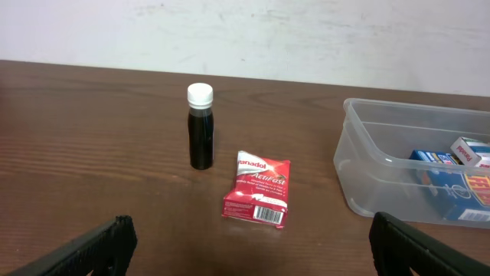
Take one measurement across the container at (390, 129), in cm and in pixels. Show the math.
Actual size ≈ 14.8 cm
Edges: (409, 220), (420, 105)
Size in the image = √((420 - 409)² + (220 - 105)²) = 116 px
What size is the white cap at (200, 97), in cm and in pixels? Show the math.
Actual size ≈ 3.0 cm
Edges: (200, 83), (200, 109)
Size in the image = 109 - 83 = 26 px
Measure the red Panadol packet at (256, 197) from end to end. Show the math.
Actual size ≈ 7.8 cm
Edges: (252, 220), (266, 158)
Size in the image = √((266 - 252)² + (220 - 158)²) = 64 px
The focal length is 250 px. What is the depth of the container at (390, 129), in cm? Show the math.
Depth = focal length · actual size / size in the image = 250 · 14.8 / 116 = 31.9 cm
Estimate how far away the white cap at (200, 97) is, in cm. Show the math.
Depth = focal length · actual size / size in the image = 250 · 3.0 / 26 = 28.8 cm
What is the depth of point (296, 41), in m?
0.558
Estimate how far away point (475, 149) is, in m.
0.331
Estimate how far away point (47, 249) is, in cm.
23.6
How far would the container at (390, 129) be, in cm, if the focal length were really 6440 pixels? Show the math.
Depth = focal length · actual size / size in the image = 6440 · 14.8 / 116 = 821.7 cm
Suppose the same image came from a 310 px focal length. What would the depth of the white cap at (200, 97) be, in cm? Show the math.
Depth = focal length · actual size / size in the image = 310 · 3.0 / 26 = 35.8 cm
